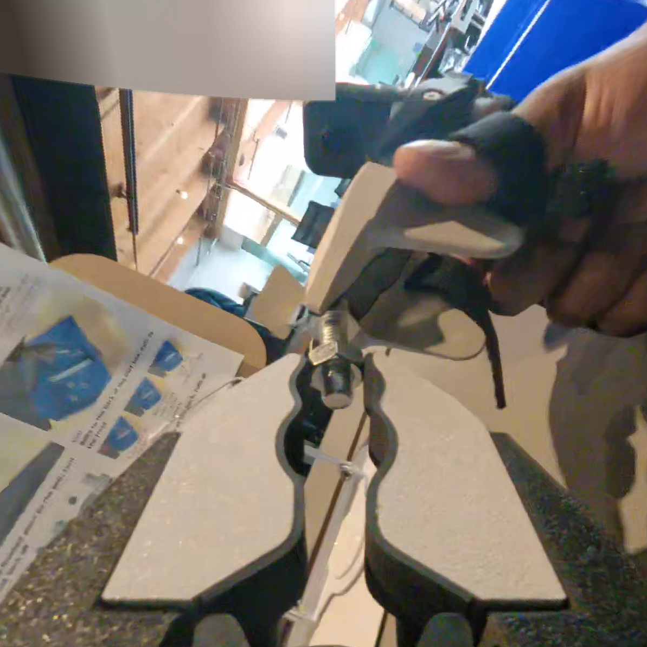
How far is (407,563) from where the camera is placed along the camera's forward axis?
0.06 metres

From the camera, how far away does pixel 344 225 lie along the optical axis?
14.8cm

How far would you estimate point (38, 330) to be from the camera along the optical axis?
41.0 cm

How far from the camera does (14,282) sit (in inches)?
16.69

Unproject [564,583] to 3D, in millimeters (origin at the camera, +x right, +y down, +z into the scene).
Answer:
(36, 38, 57)

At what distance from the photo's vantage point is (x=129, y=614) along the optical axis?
0.06 m

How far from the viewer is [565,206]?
15.4cm

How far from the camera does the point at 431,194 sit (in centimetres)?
15.2

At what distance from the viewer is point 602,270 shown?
165 mm

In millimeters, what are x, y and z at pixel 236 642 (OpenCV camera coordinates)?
(-11, 41, 50)

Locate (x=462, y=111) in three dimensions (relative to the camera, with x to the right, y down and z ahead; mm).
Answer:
(54, -78, 182)

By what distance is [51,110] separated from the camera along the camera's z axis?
2.93m
